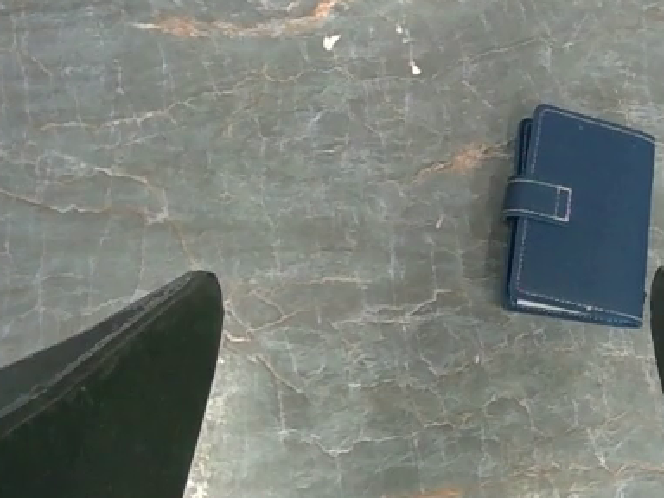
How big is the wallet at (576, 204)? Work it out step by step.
Actual size: about 10.6 cm
Endpoints: (569, 318), (583, 117)
Size in the image = sqrt((583 - 569)^2 + (318 - 117)^2) = 201 px
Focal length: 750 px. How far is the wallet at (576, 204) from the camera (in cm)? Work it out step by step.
Distance = focal length * actual size / size in the image = 750 * 10.6 / 201 = 39.6 cm
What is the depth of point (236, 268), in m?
0.37
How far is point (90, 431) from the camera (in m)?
0.09
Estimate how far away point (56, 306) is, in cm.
34.7
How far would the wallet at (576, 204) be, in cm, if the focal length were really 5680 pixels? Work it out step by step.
Distance = focal length * actual size / size in the image = 5680 * 10.6 / 201 = 299.5 cm
